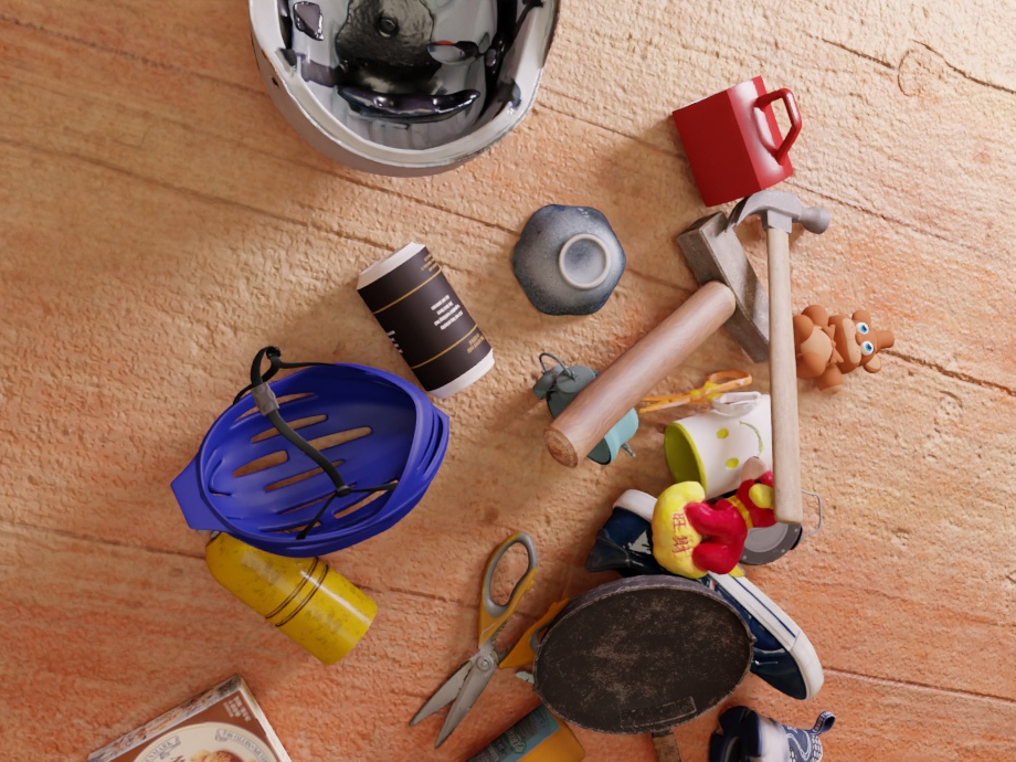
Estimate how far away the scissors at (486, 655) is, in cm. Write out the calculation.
Edges: (533, 540), (434, 744)
Actual span parallel to the image plane ≈ 21.7 cm
Span in the image = √((533 - 434)² + (744 - 540)²) = 227 px
Focal length ≈ 1010 px
Depth = focal length · actual span / span in the image = 1010 · 21.7 / 227 = 96.6 cm
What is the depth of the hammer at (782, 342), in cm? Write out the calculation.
Edges: (809, 207), (780, 523)
Actual span parallel to the image plane ≈ 29.9 cm
Span in the image = √((809 - 780)² + (523 - 207)²) = 317 px
Depth = focal length · actual span / span in the image = 1010 · 29.9 / 317 = 95.3 cm
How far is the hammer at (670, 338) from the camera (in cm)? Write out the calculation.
Edges: (547, 429), (768, 306)
Actual span parallel to the image plane ≈ 23.0 cm
Span in the image = √((768 - 547)² + (429 - 306)²) = 253 px
Depth = focal length · actual span / span in the image = 1010 · 23.0 / 253 = 91.8 cm
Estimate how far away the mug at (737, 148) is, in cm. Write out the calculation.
Edges: (687, 161), (801, 117)
Actual span parallel to the image plane ≈ 11.3 cm
Span in the image = √((801 - 687)² + (161 - 117)²) = 122 px
Depth = focal length · actual span / span in the image = 1010 · 11.3 / 122 = 93.5 cm
